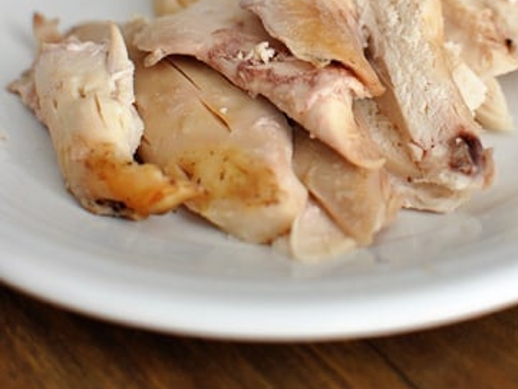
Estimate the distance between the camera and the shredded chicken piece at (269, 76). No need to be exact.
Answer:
Approx. 60 cm.
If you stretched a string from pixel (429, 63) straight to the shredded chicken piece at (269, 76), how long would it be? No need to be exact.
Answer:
Approx. 5 cm.
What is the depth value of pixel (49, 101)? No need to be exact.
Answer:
Approx. 61 cm.
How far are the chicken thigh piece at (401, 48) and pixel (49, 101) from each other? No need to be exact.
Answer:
Approx. 11 cm.
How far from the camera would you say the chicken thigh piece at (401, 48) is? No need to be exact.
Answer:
Approx. 62 cm.
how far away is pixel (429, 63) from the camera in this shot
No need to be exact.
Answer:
Approx. 61 cm.
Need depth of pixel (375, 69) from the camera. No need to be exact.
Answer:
Approx. 62 cm.
